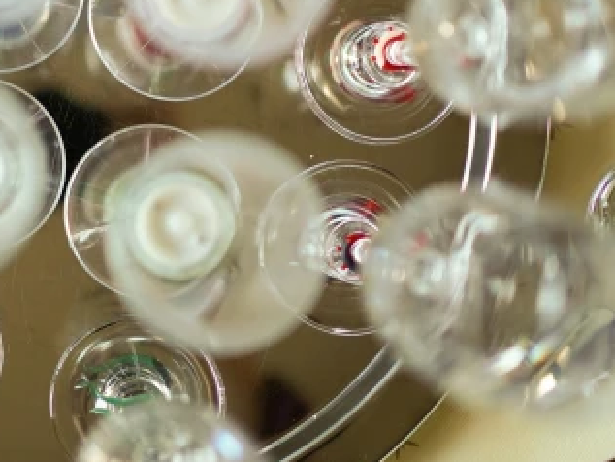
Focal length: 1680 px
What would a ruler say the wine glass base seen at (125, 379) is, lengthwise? 6.3 cm.
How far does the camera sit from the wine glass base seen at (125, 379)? 63.5 cm.
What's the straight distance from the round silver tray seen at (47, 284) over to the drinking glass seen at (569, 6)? 21.4 cm.
